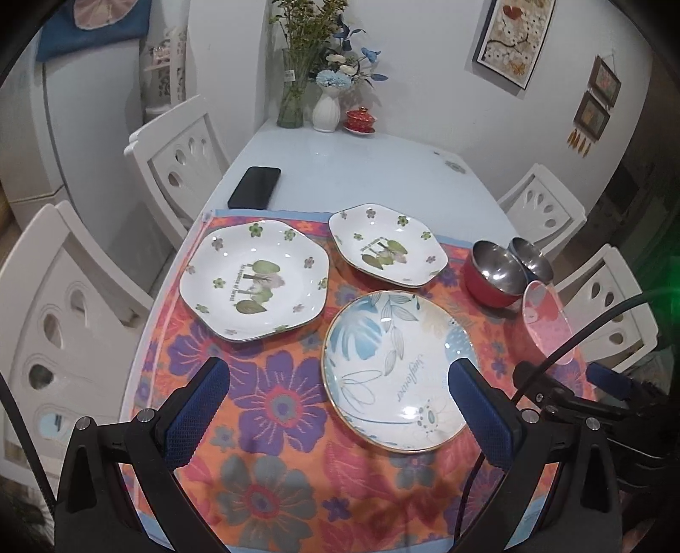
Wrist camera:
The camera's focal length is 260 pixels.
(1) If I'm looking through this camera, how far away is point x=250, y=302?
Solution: 31.2 cm
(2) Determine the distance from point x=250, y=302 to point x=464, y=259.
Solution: 38.3 cm
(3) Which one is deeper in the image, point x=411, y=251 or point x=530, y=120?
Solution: point x=530, y=120
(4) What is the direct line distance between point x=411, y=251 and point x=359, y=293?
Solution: 13.7 cm
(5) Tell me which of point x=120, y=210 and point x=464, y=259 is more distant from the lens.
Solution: point x=120, y=210
